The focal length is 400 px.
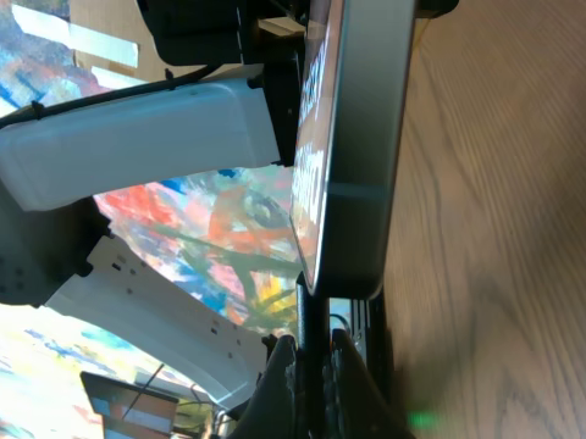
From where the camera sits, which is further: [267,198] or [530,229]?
[267,198]

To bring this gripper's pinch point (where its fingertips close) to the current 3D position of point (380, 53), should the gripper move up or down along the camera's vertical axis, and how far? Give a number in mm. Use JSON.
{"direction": "up", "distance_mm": 60}

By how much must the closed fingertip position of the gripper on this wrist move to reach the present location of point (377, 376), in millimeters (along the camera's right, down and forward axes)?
(97, 148, 363)

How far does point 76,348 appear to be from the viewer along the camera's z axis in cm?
172.2

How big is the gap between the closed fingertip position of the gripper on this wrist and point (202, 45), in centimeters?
20.9

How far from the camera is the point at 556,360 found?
0.252 m

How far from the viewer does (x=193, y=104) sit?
0.238 m

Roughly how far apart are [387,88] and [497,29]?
47.7 centimetres

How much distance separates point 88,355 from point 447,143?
1810 millimetres

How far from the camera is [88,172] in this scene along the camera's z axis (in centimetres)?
26.1

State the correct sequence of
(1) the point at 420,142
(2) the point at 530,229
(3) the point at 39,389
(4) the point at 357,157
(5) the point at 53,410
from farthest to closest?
(5) the point at 53,410 > (3) the point at 39,389 > (1) the point at 420,142 > (2) the point at 530,229 > (4) the point at 357,157

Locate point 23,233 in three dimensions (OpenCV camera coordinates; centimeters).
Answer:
(-18.5, 1.0, 27.5)

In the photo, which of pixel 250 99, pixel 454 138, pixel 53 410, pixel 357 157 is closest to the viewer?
pixel 357 157

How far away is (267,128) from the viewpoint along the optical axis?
0.241m

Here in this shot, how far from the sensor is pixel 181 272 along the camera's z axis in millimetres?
1273

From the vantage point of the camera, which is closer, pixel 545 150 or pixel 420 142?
pixel 545 150

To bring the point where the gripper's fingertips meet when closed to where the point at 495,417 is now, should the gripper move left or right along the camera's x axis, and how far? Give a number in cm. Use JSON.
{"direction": "right", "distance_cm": 14.7}

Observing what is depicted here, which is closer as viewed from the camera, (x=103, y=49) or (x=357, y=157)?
(x=357, y=157)

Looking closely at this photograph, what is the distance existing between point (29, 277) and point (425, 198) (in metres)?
0.418

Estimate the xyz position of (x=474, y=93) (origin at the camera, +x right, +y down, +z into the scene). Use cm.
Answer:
(21.0, -14.6, 45.0)

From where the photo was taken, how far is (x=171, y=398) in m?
1.680

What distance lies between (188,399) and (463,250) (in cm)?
161.5

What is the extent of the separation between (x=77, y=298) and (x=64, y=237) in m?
0.050

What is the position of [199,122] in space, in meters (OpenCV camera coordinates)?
(-0.057, -0.059, 0.242)

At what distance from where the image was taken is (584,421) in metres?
0.224

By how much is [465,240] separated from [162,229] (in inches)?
36.73

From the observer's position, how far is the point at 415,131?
1.923 ft
